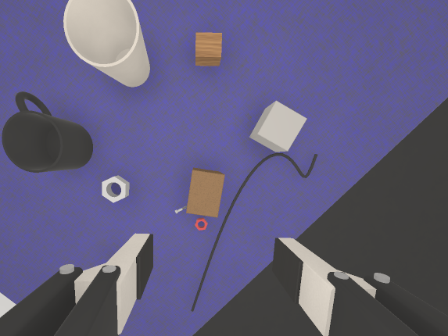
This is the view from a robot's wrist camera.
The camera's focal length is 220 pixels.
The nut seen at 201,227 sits 256 mm from the gripper's fingertips.
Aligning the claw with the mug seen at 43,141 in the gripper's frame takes 257 mm to the left and 84 mm up.
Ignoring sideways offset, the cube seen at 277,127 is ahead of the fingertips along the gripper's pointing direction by 201 mm.
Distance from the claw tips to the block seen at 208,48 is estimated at 305 mm.
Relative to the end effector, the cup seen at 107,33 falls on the left.
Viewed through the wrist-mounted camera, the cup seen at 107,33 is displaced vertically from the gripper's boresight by 222 mm up.
